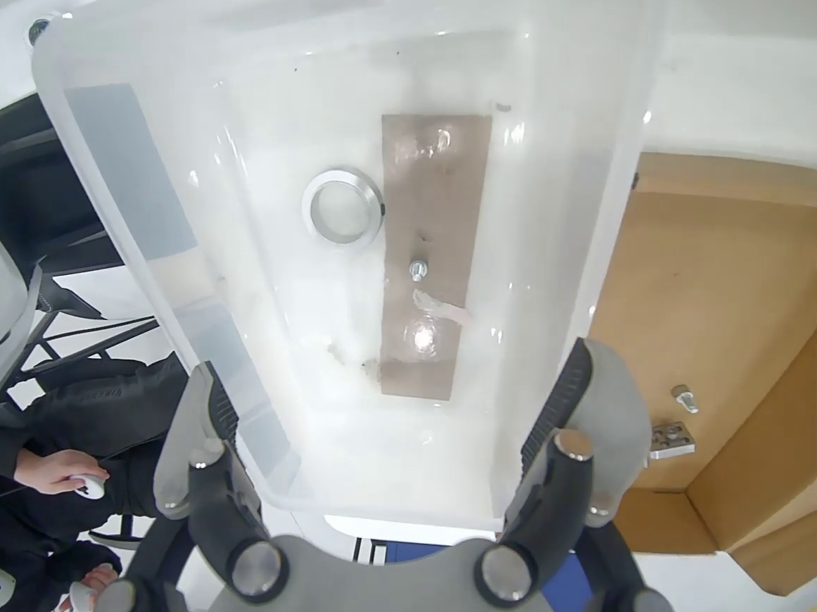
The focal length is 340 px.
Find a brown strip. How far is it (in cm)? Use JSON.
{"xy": [435, 198], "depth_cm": 20.7}
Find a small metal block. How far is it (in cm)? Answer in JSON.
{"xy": [670, 436], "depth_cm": 27.8}
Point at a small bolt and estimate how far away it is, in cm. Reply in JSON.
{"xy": [419, 269], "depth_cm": 23.1}
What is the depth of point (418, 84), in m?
0.173
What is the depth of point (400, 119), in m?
0.184
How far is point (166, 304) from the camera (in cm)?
15.8
